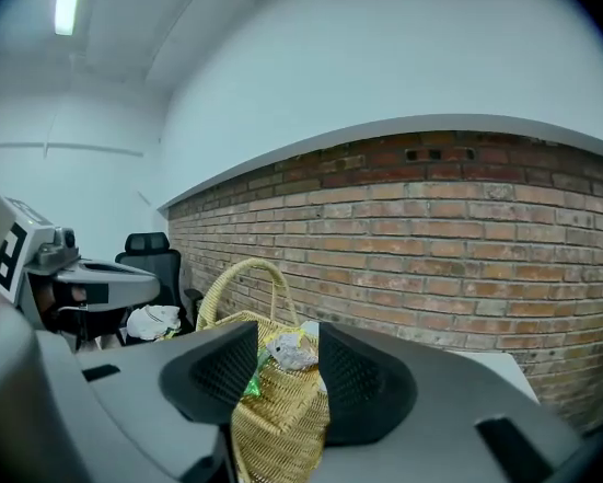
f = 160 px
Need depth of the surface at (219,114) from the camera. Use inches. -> 29.8
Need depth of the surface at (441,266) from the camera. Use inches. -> 16.9
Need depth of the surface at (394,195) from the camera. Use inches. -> 19.5
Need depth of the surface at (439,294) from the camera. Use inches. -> 17.0
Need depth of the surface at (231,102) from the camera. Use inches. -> 27.5
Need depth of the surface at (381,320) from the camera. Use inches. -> 20.7
